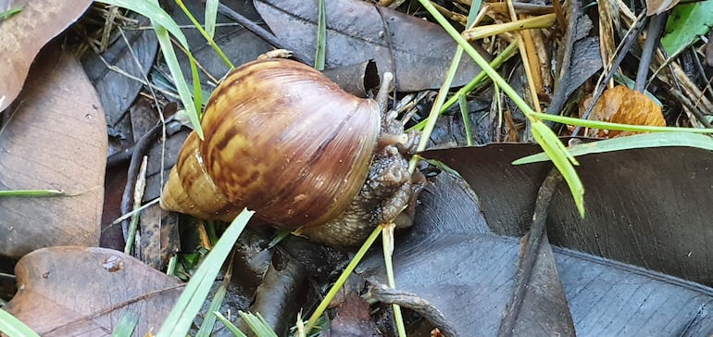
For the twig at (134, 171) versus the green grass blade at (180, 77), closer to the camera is the green grass blade.
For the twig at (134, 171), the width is 0.3 centimeters.
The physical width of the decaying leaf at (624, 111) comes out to 1.6 centimeters.
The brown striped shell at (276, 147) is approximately 5.3 centimeters in width.
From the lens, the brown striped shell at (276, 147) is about 34.6 centimeters away.
